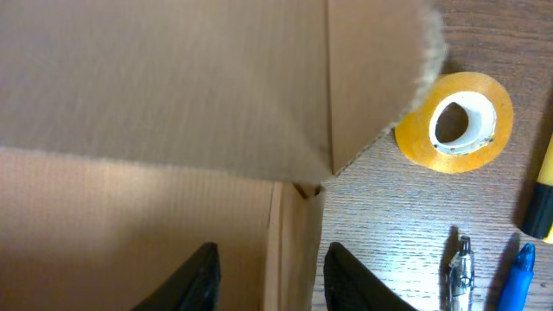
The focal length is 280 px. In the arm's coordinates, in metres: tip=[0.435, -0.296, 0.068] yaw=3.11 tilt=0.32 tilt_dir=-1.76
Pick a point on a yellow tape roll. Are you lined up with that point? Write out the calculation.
Yellow tape roll: pixel (467, 89)
Spot straight below the gripper: (269, 196)
Error right in the picture ≈ 0.102 m
Error up in the picture ≈ 0.062 m
Picture right, in the arm's axes = (cos(yaw), sin(yaw)) = (cos(3.11), sin(3.11)) = (-1.000, 0.032)
Picture up, in the arm's axes = (-sin(yaw), cos(yaw)) = (-0.032, -1.000)
Move = error right * picture right + error up * picture up = 0.102 * (-1.000, 0.032) + 0.062 * (-0.032, -1.000) = (-0.104, -0.059) m
New position = tip + move = (0.435, -0.296) + (-0.104, -0.059) = (0.331, -0.355) m
Length of the move = sqrt((-0.104)^2 + (-0.059)^2) = 0.120 m
Lined up (within 0.02 m)? 0.120 >= 0.02, so no
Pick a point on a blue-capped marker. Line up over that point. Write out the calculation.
Blue-capped marker: pixel (521, 273)
Spot straight below the gripper: (269, 196)
Error right in the picture ≈ 0.161 m
Error up in the picture ≈ -0.049 m
Picture right, in the arm's axes = (cos(yaw), sin(yaw)) = (cos(3.11), sin(3.11)) = (-1.000, 0.032)
Picture up, in the arm's axes = (-sin(yaw), cos(yaw)) = (-0.032, -1.000)
Move = error right * picture right + error up * picture up = 0.161 * (-1.000, 0.032) + (-0.049) * (-0.032, -1.000) = (-0.159, 0.054) m
New position = tip + move = (0.435, -0.296) + (-0.159, 0.054) = (0.276, -0.242) m
Length of the move = sqrt((-0.159)^2 + 0.054^2) = 0.168 m
Already lined up (within 0.02 m)? 0.168 >= 0.02, so no
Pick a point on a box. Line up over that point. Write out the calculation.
Box: pixel (175, 178)
Spot straight below the gripper: (269, 196)
Error right in the picture ≈ -0.055 m
Error up in the picture ≈ 0.010 m
Picture right, in the arm's axes = (cos(yaw), sin(yaw)) = (cos(3.11), sin(3.11)) = (-1.000, 0.032)
Picture up, in the arm's axes = (-sin(yaw), cos(yaw)) = (-0.032, -1.000)
Move = error right * picture right + error up * picture up = -0.055 * (-1.000, 0.032) + 0.010 * (-0.032, -1.000) = (0.055, -0.012) m
New position = tip + move = (0.435, -0.296) + (0.055, -0.012) = (0.490, -0.308) m
Length of the move = sqrt(0.055^2 + (-0.012)^2) = 0.056 m
Already lined up (within 0.02 m)? 0.056 >= 0.02, so no
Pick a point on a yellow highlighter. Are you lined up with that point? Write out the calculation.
Yellow highlighter: pixel (538, 221)
Spot straight below the gripper: (269, 196)
Error right in the picture ≈ 0.164 m
Error up in the picture ≈ -0.014 m
Picture right, in the arm's axes = (cos(yaw), sin(yaw)) = (cos(3.11), sin(3.11)) = (-1.000, 0.032)
Picture up, in the arm's axes = (-sin(yaw), cos(yaw)) = (-0.032, -1.000)
Move = error right * picture right + error up * picture up = 0.164 * (-1.000, 0.032) + (-0.014) * (-0.032, -1.000) = (-0.164, 0.019) m
New position = tip + move = (0.435, -0.296) + (-0.164, 0.019) = (0.271, -0.277) m
Length of the move = sqrt((-0.164)^2 + 0.019^2) = 0.165 m
Lined up (within 0.02 m)? 0.165 >= 0.02, so no
